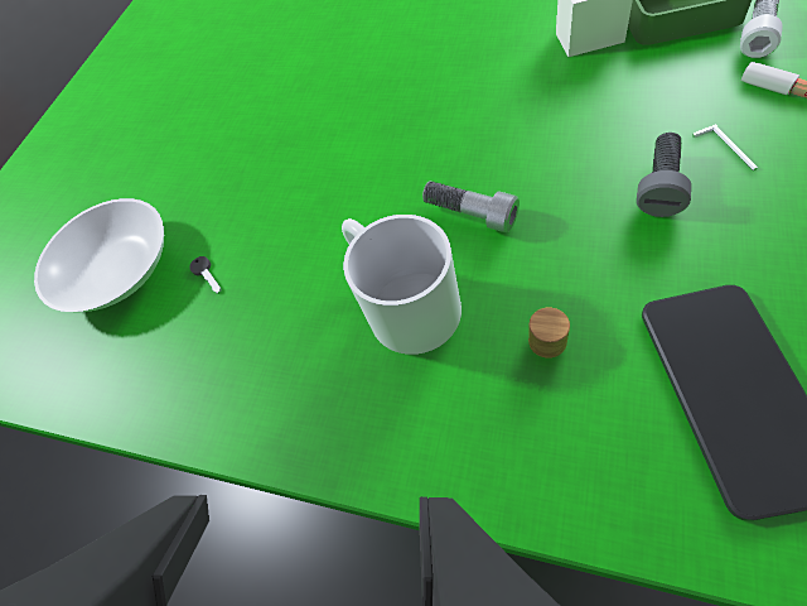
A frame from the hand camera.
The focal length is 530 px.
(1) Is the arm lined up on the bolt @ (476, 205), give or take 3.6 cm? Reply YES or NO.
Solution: NO
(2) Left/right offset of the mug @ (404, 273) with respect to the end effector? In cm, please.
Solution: right by 2.0 cm
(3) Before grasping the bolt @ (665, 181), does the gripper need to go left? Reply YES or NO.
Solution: NO
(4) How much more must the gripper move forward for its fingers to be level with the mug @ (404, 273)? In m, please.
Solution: about 0.324 m
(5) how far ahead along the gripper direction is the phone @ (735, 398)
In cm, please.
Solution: about 20.7 cm
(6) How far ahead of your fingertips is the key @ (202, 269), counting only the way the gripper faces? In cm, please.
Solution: about 37.0 cm
